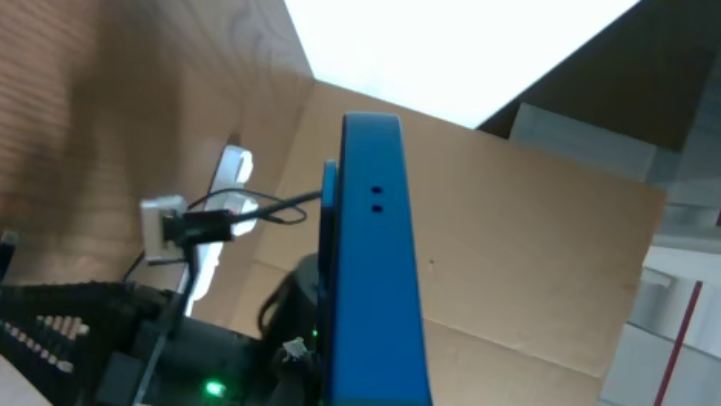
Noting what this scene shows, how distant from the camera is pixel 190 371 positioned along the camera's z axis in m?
0.277

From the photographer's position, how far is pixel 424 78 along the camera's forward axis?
2.773 ft

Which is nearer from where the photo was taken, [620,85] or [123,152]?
[123,152]

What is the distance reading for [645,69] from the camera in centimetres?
102.4

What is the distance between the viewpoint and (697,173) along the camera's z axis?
2.847 meters

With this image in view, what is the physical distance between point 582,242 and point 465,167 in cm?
27.8

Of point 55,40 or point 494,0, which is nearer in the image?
point 55,40

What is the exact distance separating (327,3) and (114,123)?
0.395m

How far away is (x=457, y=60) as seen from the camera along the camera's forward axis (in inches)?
28.26

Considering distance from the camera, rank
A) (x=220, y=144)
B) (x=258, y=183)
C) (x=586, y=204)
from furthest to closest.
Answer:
(x=586, y=204)
(x=258, y=183)
(x=220, y=144)

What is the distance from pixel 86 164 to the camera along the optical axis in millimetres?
348

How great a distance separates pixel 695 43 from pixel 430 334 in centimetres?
79.9

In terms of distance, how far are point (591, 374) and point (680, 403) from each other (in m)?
2.690

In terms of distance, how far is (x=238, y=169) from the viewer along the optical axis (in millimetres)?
639

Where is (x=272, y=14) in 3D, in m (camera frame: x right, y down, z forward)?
(-0.116, -0.246, 0.653)

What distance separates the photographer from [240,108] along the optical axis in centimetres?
64.8

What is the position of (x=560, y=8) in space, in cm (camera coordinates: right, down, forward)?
(20.0, -19.4, 50.4)

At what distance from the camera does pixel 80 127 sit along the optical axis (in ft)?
1.078

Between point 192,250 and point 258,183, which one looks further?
point 258,183

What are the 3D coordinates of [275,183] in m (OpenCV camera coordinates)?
(-0.177, -0.041, 1.032)

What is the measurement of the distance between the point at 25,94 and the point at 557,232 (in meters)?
0.957

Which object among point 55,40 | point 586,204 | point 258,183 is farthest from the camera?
point 586,204

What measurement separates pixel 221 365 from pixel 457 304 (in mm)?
816
